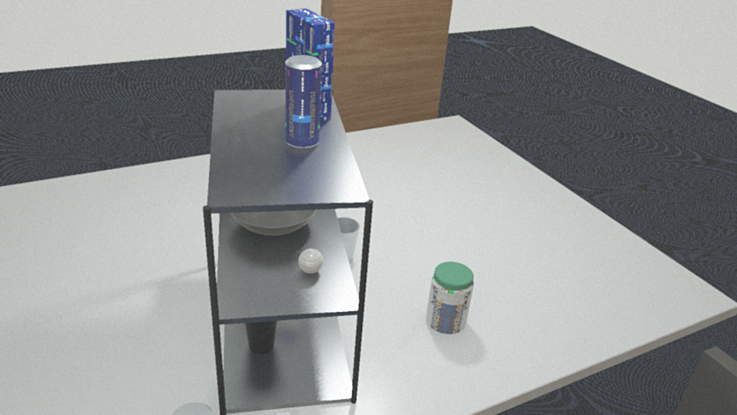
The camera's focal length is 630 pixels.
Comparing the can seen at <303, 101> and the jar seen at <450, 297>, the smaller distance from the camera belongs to the can.
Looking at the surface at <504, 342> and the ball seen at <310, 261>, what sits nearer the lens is the ball seen at <310, 261>.
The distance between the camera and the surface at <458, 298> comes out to 1161 mm.
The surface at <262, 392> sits 1049 mm from the camera.
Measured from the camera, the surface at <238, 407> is 1020 mm away.
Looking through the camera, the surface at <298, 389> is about 1060 mm away.
